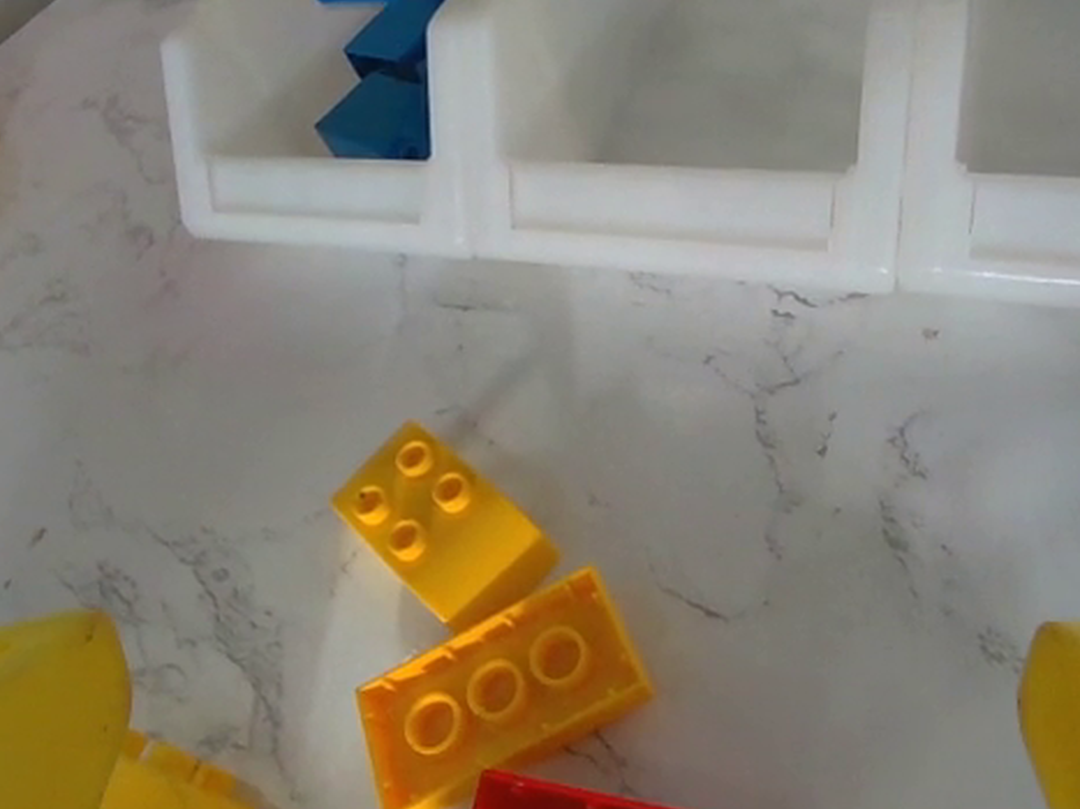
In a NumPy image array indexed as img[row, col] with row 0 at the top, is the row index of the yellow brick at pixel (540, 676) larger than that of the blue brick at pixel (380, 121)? Yes.
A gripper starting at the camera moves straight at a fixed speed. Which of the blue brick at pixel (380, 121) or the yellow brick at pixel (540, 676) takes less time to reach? The yellow brick.
